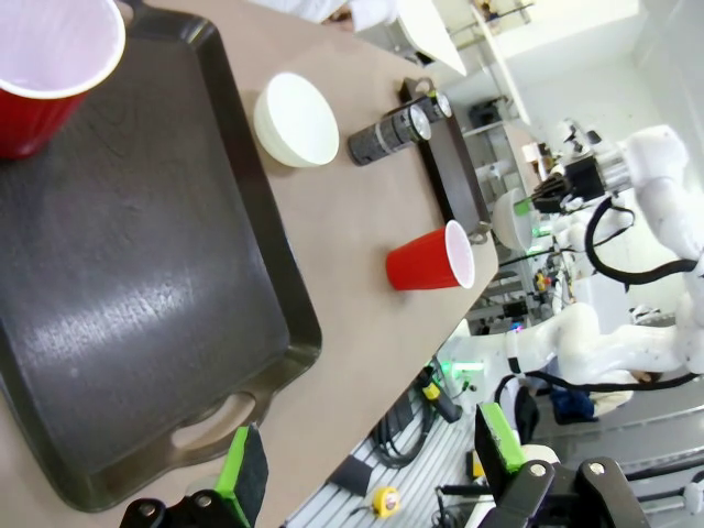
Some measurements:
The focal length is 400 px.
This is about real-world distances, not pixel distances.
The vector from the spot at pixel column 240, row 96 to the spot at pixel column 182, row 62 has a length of 0.074 meters.
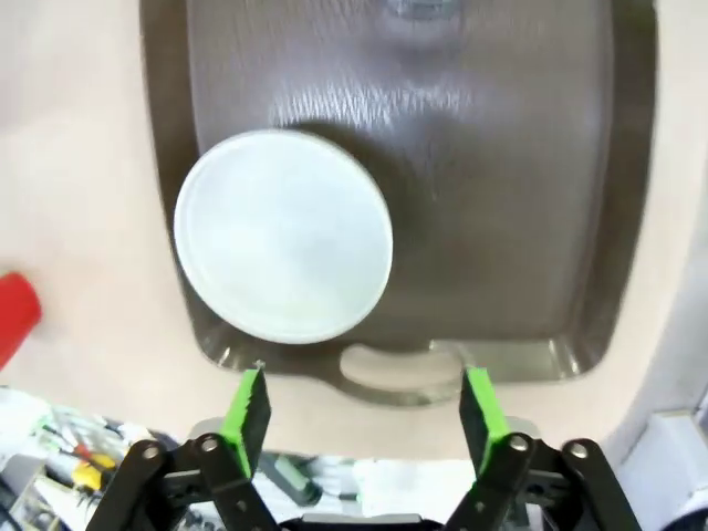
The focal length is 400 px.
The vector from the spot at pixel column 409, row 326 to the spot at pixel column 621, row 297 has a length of 0.145 meters.
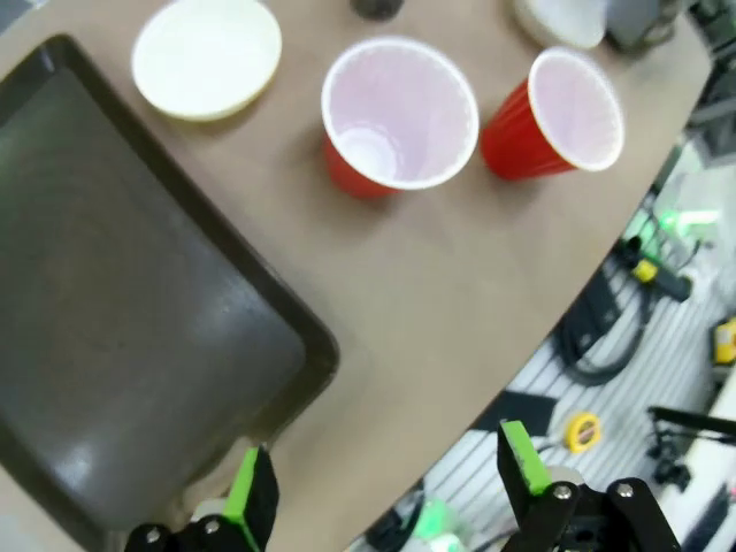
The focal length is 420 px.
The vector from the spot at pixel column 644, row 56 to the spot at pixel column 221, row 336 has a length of 0.651 meters.
